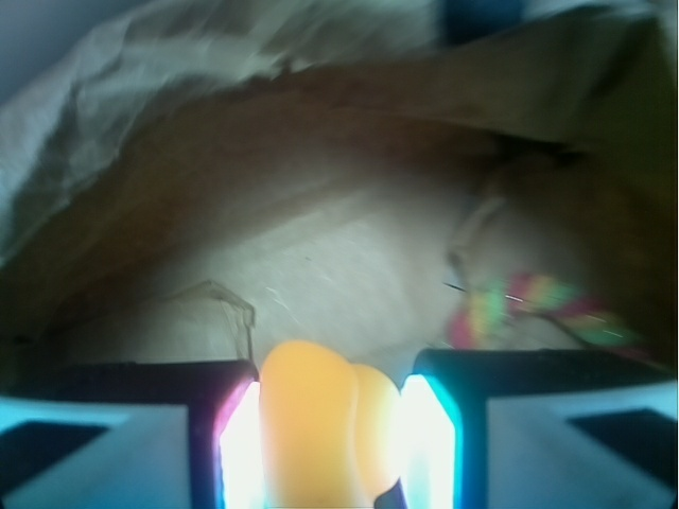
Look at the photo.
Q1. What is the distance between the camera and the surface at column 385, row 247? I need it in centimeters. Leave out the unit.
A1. 16.7

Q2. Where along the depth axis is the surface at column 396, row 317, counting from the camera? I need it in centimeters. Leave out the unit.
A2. 15.8

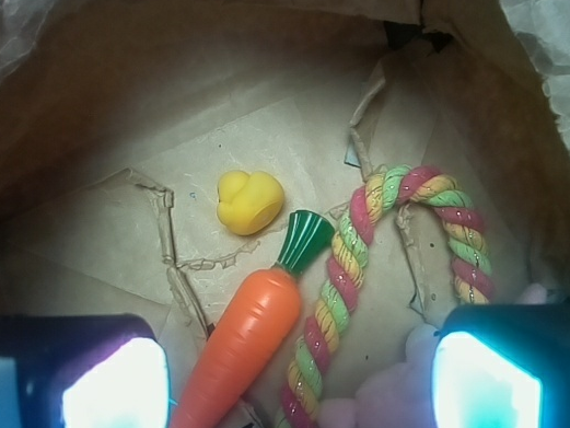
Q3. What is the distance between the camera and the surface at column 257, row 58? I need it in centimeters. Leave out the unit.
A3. 18.5

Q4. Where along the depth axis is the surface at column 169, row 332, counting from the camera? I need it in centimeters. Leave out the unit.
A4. 17.0

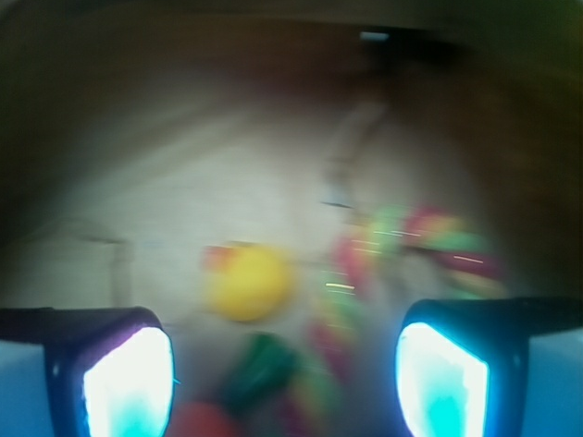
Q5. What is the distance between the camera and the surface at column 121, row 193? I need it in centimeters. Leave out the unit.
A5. 12.8

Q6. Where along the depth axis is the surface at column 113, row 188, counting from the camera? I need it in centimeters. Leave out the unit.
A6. 12.9

